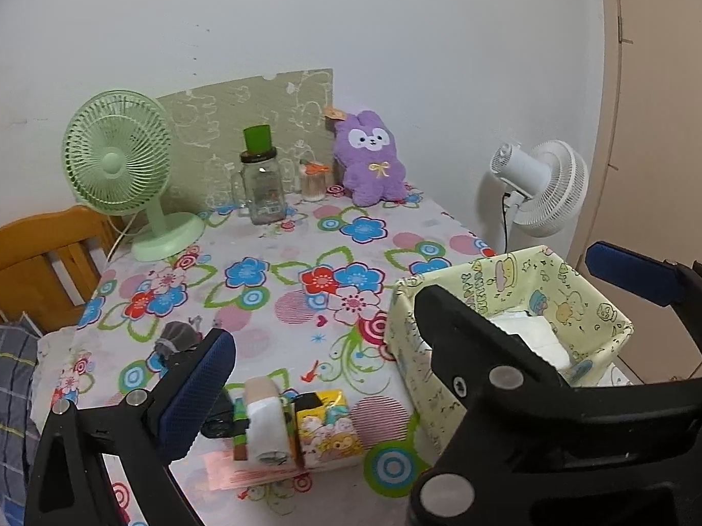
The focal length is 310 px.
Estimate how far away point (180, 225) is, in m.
0.567
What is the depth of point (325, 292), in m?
0.420
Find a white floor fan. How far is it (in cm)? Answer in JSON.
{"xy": [547, 179], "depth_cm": 72.5}
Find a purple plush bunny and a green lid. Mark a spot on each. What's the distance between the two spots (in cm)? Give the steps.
Purple plush bunny: pixel (363, 144), depth ≈ 63.1 cm
Green lid: pixel (256, 135), depth ≈ 52.2 cm
Gap in the image plane ≈ 19.5 cm
Depth gap = 63.1 - 52.2 = 10.9 cm
Distance = sqrt(gap in the image plane^2 + depth gap^2) = sqrt(19.5^2 + 10.9^2) = 22.3 cm
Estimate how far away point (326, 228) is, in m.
0.572
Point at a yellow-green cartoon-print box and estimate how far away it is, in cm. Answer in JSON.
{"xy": [533, 280], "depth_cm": 33.5}
